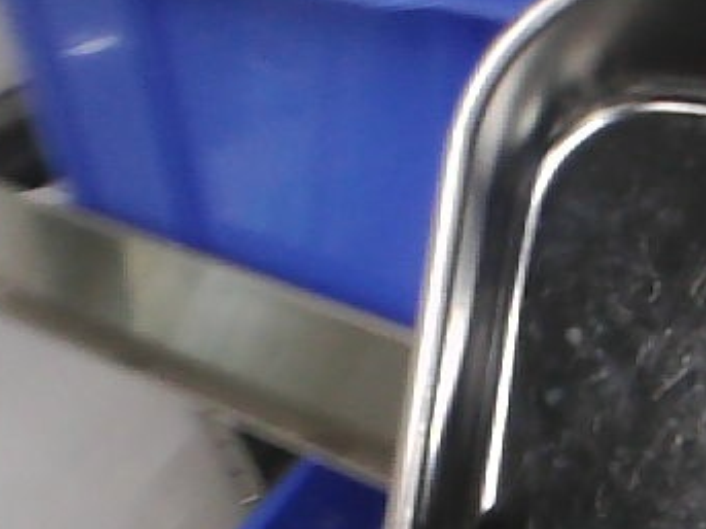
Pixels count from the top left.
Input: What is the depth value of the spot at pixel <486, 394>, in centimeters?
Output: 14.8 cm
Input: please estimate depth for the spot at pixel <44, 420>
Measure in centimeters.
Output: 72.7 cm
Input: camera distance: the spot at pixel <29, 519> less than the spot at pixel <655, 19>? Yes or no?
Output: no
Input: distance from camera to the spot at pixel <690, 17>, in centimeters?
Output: 13.7 cm
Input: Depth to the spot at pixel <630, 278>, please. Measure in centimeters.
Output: 14.7 cm
